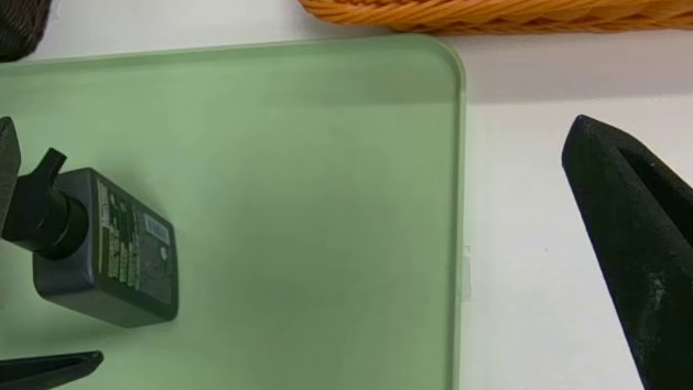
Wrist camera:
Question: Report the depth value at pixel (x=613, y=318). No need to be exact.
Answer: 377 millimetres

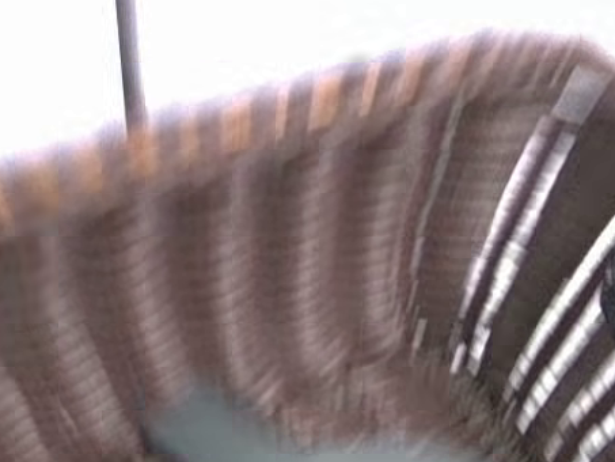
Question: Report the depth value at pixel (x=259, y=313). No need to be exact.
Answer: 226 millimetres

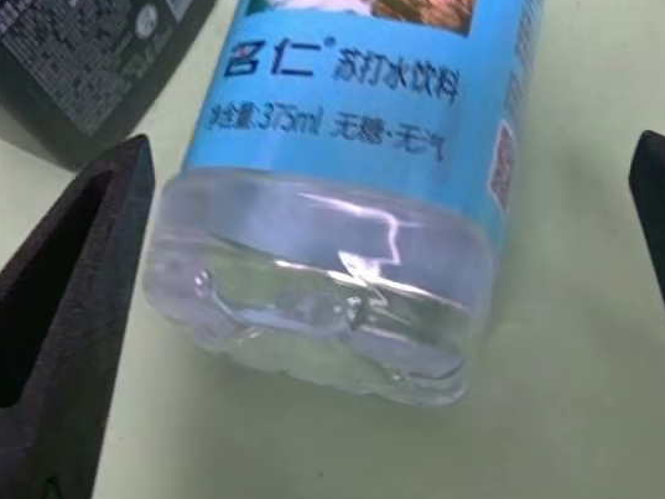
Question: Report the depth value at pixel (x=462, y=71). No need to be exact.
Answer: 128 millimetres

